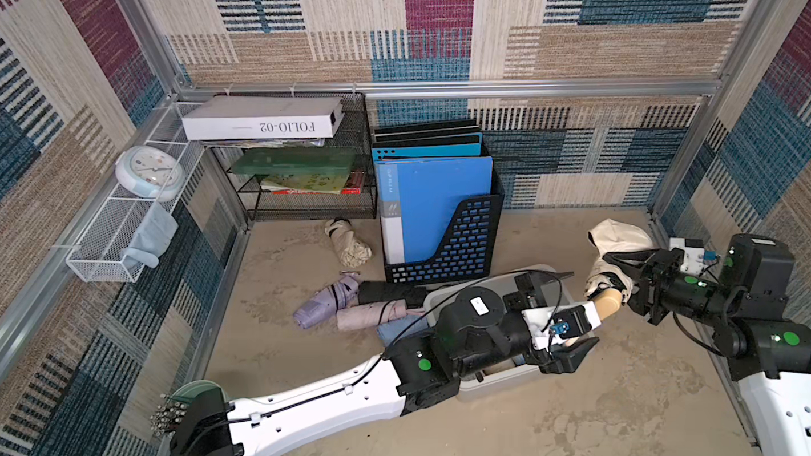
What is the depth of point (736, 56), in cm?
89.9
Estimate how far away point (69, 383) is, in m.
0.67
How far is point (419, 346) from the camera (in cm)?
53.3
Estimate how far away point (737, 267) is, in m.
0.52
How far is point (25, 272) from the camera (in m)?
0.60
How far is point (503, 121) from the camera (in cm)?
106.0
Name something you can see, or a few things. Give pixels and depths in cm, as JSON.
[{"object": "red and green book", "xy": [352, 184], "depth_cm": 103.5}, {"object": "white round clock", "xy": [154, 174], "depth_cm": 76.6}, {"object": "teal file folder", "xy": [468, 144], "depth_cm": 95.6}, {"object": "black wire shelf rack", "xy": [334, 177], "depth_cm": 104.0}, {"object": "white FOLIO-02 box", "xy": [323, 116], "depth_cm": 80.6}, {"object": "green book on shelf", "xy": [263, 161], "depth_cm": 99.4}]
